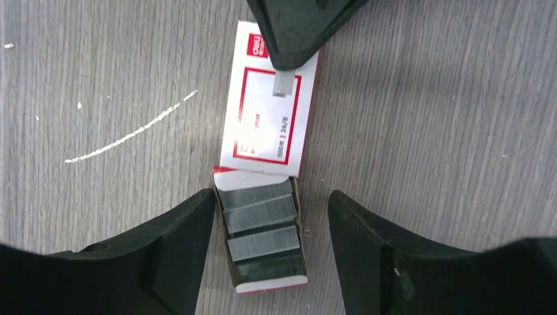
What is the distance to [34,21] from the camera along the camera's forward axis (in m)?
0.138

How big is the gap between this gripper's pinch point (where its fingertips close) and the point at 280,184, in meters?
0.017

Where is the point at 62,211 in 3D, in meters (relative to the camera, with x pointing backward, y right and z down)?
(-0.153, -0.116, 0.028)

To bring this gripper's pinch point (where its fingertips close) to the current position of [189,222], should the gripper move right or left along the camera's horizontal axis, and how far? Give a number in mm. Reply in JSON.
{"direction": "left", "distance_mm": 29}

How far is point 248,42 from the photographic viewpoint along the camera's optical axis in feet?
0.421

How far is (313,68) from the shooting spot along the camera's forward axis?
131 mm

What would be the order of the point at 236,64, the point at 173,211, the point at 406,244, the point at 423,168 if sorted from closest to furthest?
1. the point at 406,244
2. the point at 173,211
3. the point at 236,64
4. the point at 423,168

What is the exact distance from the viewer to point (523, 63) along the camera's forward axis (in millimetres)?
143

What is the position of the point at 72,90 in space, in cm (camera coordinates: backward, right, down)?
(-14.3, -10.3, -3.6)

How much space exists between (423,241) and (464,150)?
0.095m

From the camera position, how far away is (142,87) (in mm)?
143

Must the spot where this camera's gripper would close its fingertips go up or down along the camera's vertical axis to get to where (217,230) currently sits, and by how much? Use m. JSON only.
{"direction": "down", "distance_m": 0.020}

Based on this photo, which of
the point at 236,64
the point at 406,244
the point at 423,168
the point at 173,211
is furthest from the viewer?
the point at 423,168

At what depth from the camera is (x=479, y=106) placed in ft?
0.480

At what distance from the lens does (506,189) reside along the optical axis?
15.3cm

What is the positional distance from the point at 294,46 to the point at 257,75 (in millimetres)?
24

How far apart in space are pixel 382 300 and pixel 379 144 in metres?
0.091

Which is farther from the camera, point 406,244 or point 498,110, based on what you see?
point 498,110

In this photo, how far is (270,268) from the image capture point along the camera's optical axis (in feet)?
0.468

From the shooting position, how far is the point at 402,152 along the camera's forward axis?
5.89 inches

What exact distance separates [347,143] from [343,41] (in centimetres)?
5.1

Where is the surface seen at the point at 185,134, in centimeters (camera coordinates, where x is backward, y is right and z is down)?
(-14.7, -4.6, -1.4)

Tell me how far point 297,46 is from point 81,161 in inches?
4.94

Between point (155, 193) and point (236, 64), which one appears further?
point (155, 193)

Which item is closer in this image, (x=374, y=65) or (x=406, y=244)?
(x=406, y=244)

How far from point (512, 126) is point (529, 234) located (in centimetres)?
6.3

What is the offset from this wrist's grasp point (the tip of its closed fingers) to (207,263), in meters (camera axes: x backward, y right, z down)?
(-0.009, -0.035, 0.039)
